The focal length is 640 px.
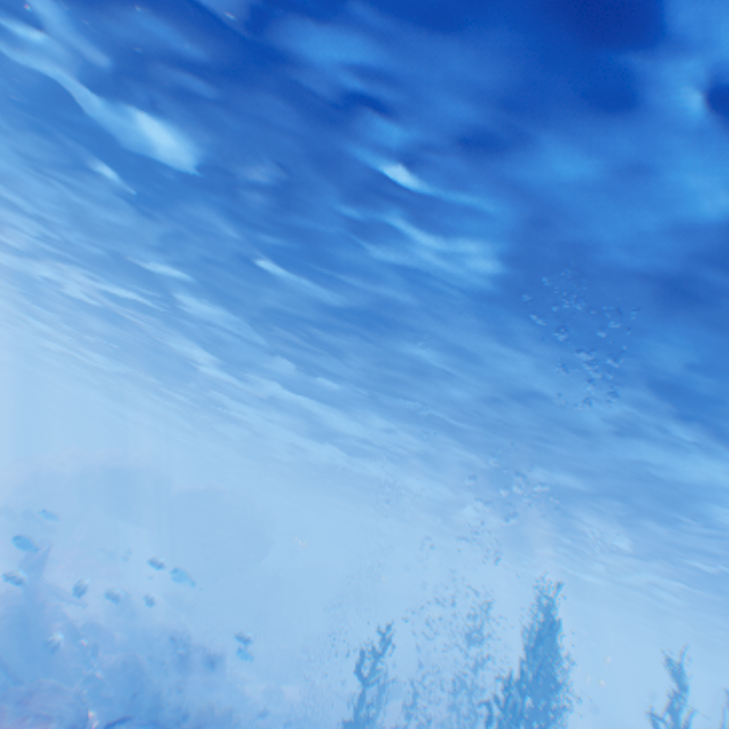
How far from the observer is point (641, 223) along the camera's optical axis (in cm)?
994

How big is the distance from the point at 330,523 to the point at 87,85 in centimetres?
6629

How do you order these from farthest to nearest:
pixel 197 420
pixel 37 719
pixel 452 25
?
pixel 197 420, pixel 37 719, pixel 452 25

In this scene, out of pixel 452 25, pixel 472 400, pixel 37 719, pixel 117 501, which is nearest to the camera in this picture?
pixel 452 25

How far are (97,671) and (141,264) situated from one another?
12.6 m

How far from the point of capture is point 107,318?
27429mm

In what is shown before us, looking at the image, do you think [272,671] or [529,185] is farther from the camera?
[272,671]

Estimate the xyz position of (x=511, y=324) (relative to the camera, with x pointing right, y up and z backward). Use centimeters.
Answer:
(319, 91, -1440)

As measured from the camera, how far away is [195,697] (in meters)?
25.9

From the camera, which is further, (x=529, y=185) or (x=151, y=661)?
(x=151, y=661)

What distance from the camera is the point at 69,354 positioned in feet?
129

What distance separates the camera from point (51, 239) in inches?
817

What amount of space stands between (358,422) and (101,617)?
16.4 metres

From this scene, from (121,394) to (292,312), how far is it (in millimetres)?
31954

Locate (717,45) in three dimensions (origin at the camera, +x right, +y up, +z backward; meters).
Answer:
(3.75, 3.42, -6.97)

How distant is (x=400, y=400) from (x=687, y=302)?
12.1 meters

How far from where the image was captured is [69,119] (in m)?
13.2

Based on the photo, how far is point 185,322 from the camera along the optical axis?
77.3ft

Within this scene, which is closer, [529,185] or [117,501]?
[529,185]

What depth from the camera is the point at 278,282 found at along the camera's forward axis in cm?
1701

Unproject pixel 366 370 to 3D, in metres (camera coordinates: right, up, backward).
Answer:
(0.00, -0.17, -20.88)

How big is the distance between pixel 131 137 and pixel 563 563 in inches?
1387

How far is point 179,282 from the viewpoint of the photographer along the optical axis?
1984 cm
